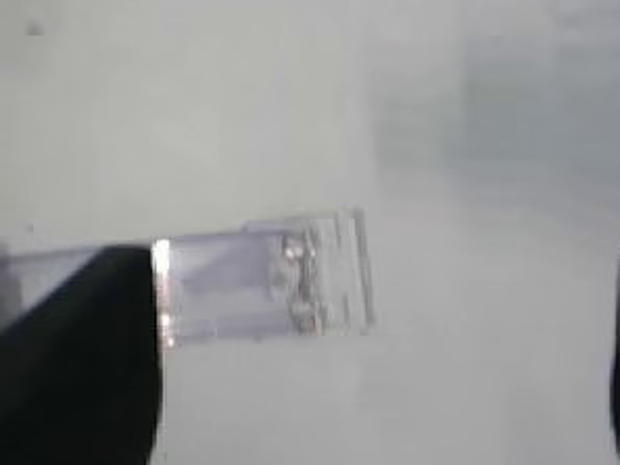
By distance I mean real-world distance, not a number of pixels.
Input: What's the distance between pixel [142, 297] and pixel [362, 255]? Tell me briefly.
Output: Somewhere around 21.5 cm.
Input: What's the distance between pixel [38, 55] and pixel [257, 232]? Tell me briefly.
Output: Somewhere around 8.9 cm.
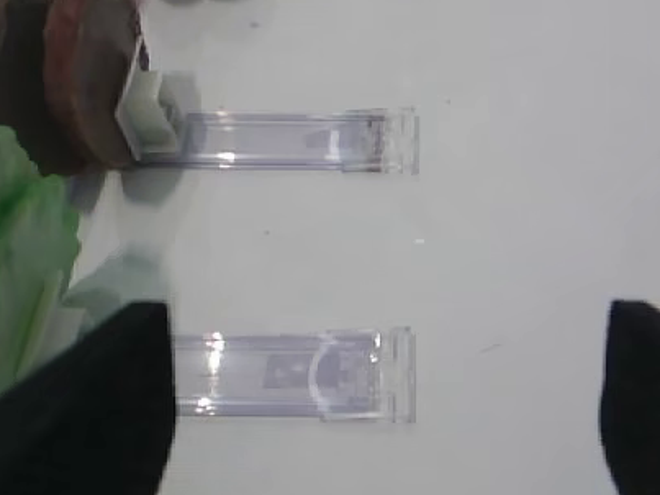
Input: What's the distance between pixel [308, 63] and pixel [443, 7]? Tell me briefly.
Output: Somewhere around 8.8 cm.
Input: What's the distance between pixel [488, 415] and pixel [408, 397]? Tell me briefly.
Output: Somewhere around 3.3 cm.
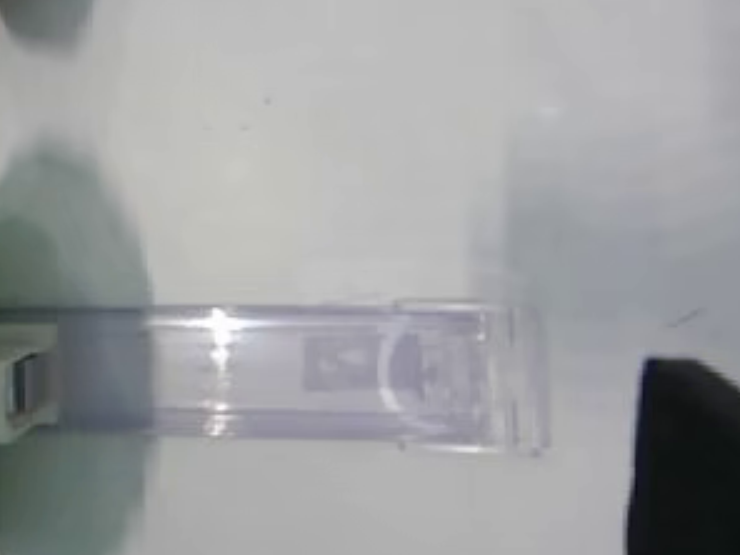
Input: What's the distance between pixel [231, 248] and pixel [573, 36]? Tell me briefly.
Output: Somewhere around 10.4 cm.
Input: What's the distance between pixel [76, 416] and pixel [483, 13]? Tell me briefly.
Output: Somewhere around 15.3 cm.
